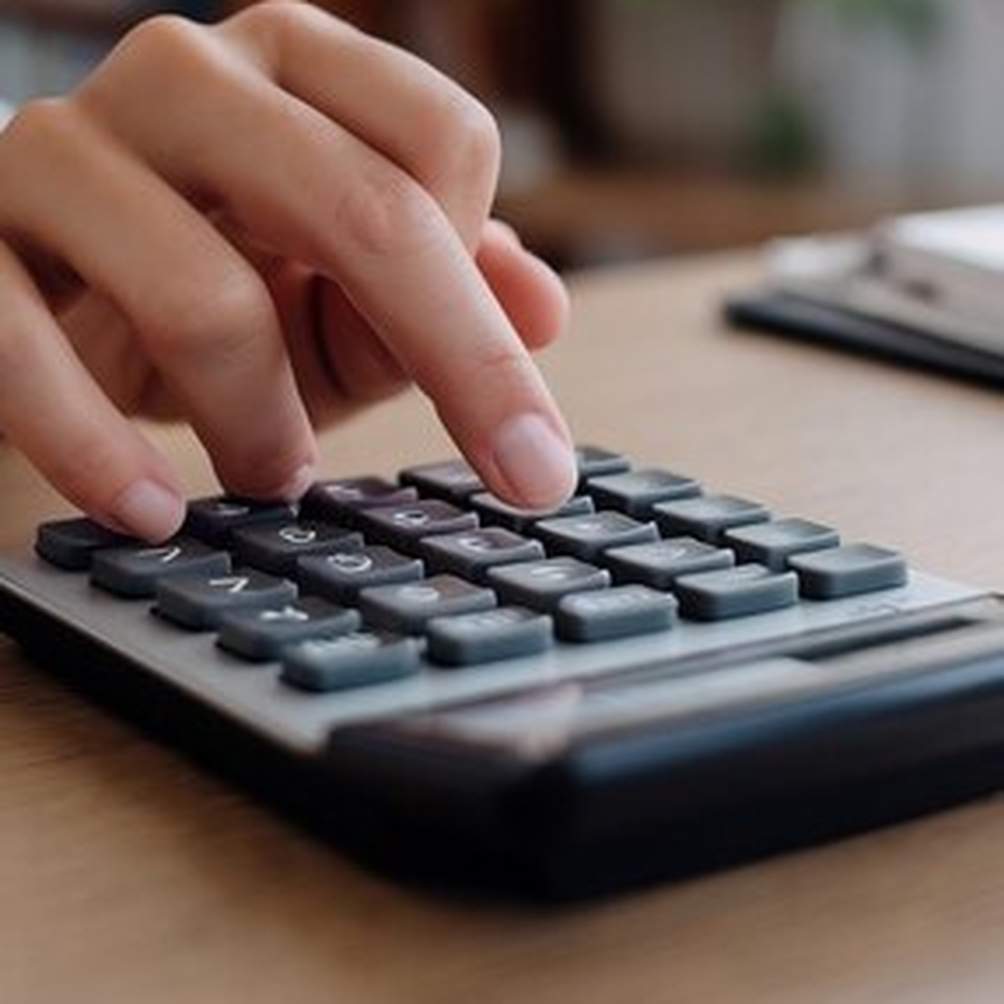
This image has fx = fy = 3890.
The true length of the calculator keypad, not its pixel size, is 0.120 m.
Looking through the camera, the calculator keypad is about 0.541 m away.
